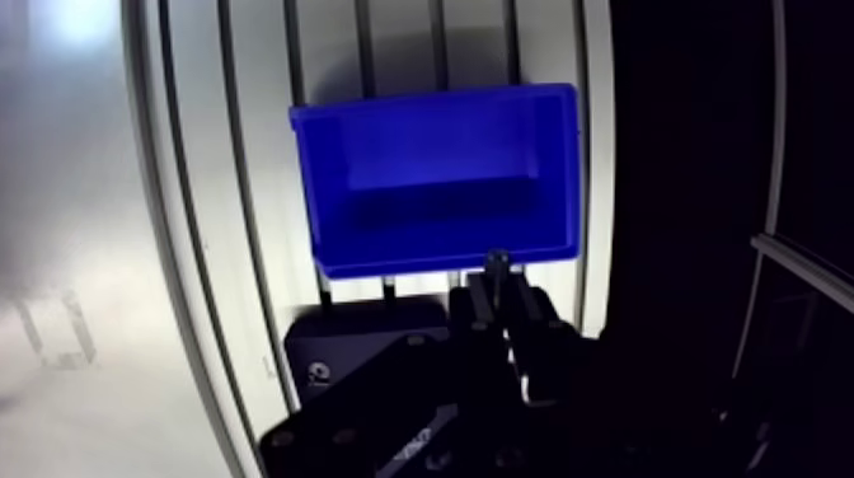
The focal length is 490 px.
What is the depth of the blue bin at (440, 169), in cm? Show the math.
Actual size: about 17.0 cm
Opposite edges: (306, 193), (579, 169)
Apparent size = sqrt((579 - 306)^2 + (193 - 169)^2) = 274 px
Depth = focal length * actual size / apparent size = 490 * 17.0 / 274 = 30.4 cm
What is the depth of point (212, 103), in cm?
32.5
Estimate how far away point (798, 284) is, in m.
1.386
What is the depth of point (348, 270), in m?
0.289
